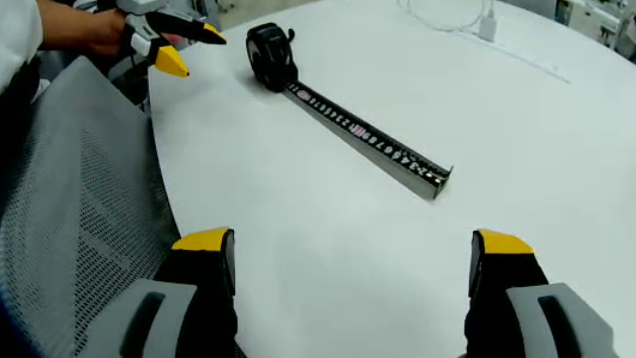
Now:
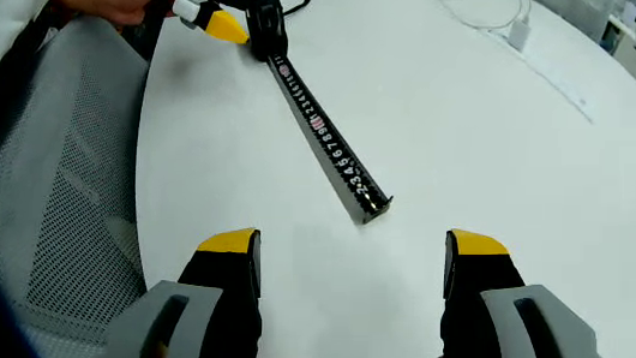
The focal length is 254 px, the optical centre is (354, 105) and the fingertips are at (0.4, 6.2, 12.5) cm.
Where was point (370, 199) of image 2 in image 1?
[433, 176]
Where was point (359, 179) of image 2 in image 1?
[417, 164]
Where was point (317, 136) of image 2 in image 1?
[364, 141]
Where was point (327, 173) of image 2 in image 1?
[384, 169]
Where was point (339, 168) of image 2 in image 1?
[396, 161]
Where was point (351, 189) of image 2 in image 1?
[415, 173]
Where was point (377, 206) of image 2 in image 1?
[440, 179]
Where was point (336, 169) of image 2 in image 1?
[395, 162]
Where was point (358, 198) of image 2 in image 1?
[424, 178]
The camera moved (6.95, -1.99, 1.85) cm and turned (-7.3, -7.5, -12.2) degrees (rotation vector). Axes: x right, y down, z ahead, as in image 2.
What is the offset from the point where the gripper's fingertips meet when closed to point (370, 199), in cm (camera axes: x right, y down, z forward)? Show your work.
Same point in image 1: (433, 176)
Lens distortion: small
Corrected for the turn = (433, 176) rotated by (7.3, 7.5, 12.2) degrees = (454, 163)
Disparity in x = 454 - 370 = 84 px
Pixels from centre = 454 - 354 = 100 px
Depth = (focal length * move right - pixels from centre * move ahead) / disparity = (254 * 6.95 - 100 * 1.85) / 84 = (1765.3 - 185) / 84 = 1580.3 / 84 = 18.8 cm
Right of the camera ≈ 1.2 cm
Down from the camera ≈ 7.2 cm
Offset = (right, down, depth) - fingertips = (1.2, 7.2, 18.8) - (0.4, 6.2, 12.5) = (0.8, 1.0, 6.3) cm
Would the fingertips close on that exact spot? no
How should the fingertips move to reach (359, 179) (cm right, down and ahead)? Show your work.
Same point in image 1: (417, 164)
Lens distortion: small
Corrected for the turn = (417, 164) rotated by (7.3, 7.5, 12.2) degrees = (440, 148)
Disparity in x = 440 - 359 = 81 px
Pixels from centre = 440 - 354 = 86 px
Depth = (focal length * move right - pixels from centre * move ahead) / disparity = (254 * 6.95 - 86 * 1.85) / 81 = (1765.3 - 159.1) / 81 = 1606.2 / 81 = 19.8 cm
Right of the camera = (x - centre x) * depth / focal length = (359 - 354) * 19.8 / 254 = 0.4 cm
Down from the camera = (y - centre y) * depth / focal length = (179 - 105) * 19.8 / 254 = 5.8 cm
Offset = (right, down, depth) - fingertips = (0.4, 5.8, 19.8) - (0.4, 6.2, 12.5) = (0.0, -0.4, 7.3) cm
Would the fingertips close on that exact spot? no
